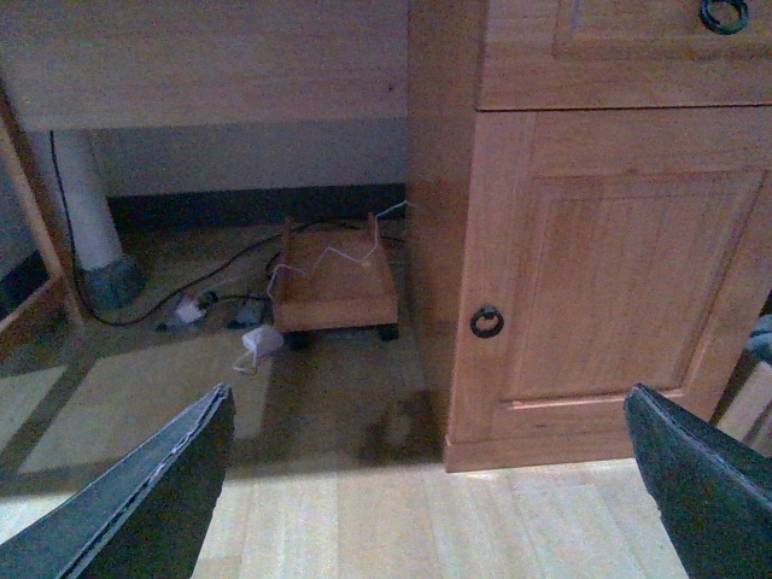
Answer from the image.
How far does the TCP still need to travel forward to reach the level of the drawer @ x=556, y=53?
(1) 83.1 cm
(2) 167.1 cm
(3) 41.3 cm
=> 3
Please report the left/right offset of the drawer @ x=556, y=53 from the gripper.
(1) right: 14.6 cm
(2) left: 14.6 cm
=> 1
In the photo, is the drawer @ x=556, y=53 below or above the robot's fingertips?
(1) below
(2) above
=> 2
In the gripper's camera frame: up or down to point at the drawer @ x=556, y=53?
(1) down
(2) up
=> 2
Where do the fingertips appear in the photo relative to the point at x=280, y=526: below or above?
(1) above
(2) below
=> 1
